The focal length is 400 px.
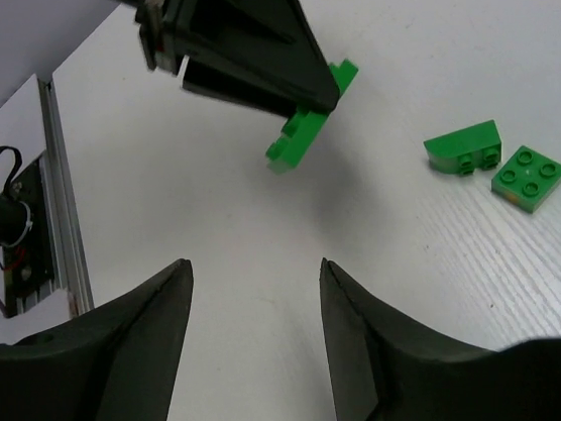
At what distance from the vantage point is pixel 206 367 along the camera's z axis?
353mm

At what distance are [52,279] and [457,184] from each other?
0.477 meters

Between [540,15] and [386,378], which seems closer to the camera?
[386,378]

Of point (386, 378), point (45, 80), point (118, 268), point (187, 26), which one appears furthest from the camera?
point (45, 80)

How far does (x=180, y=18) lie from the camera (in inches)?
6.28

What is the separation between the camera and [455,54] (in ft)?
1.098

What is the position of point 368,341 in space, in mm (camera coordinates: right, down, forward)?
(18, 26, 79)

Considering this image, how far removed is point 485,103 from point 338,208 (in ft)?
0.459

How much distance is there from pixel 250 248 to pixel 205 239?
0.186 ft

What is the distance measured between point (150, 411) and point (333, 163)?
288mm

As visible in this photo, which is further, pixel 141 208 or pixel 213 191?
pixel 141 208

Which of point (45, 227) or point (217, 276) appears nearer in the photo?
point (217, 276)

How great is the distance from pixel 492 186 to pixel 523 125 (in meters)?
0.055

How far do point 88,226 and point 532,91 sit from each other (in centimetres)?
48.7

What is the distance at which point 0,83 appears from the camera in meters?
0.686

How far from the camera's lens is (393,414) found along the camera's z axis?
6.4 cm

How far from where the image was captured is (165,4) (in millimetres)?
162

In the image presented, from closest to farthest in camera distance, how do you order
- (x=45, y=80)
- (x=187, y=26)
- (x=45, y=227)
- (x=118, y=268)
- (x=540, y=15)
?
1. (x=187, y=26)
2. (x=540, y=15)
3. (x=118, y=268)
4. (x=45, y=227)
5. (x=45, y=80)

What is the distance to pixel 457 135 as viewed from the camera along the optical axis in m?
0.282

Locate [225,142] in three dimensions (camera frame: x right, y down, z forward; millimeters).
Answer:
(-59, -72, 427)

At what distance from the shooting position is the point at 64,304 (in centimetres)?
46.7

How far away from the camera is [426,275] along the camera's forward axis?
0.957ft

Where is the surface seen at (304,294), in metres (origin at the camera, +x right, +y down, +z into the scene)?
(0.020, 0.071, 0.332)
